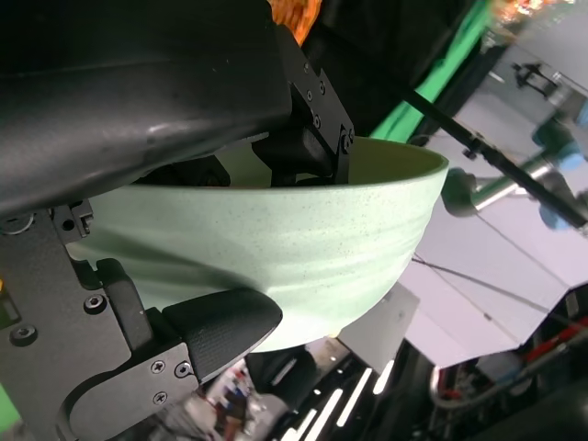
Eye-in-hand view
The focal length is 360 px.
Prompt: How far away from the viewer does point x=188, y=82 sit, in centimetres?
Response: 5.7 cm.

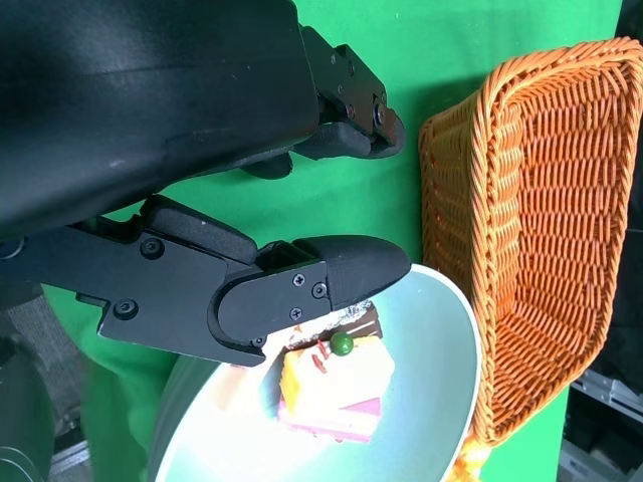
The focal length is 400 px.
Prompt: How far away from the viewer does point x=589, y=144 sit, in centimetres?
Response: 32.8 cm.

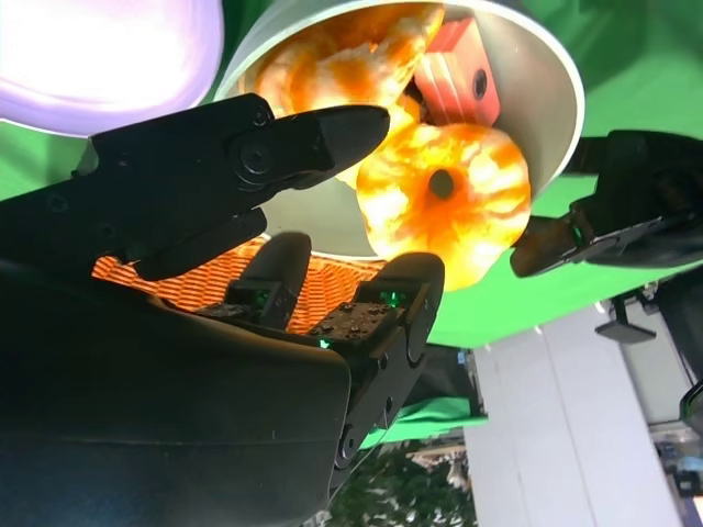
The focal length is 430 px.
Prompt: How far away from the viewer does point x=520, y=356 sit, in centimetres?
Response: 235.8 cm.

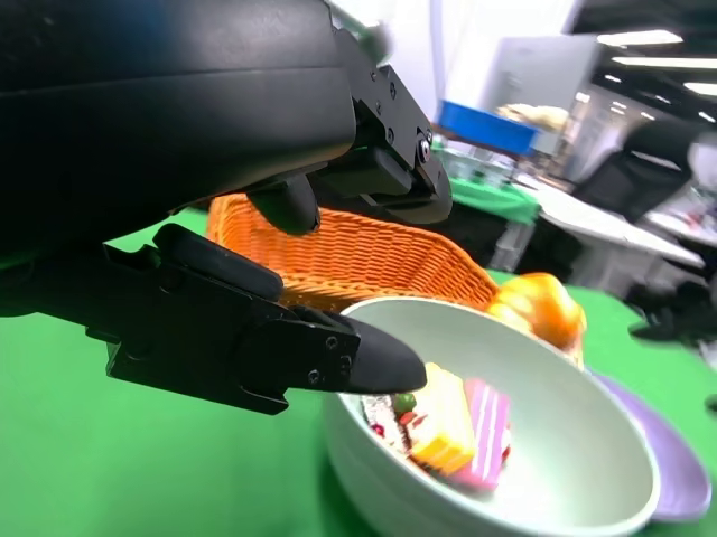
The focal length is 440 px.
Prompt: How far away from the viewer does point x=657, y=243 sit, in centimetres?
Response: 135.7 cm.

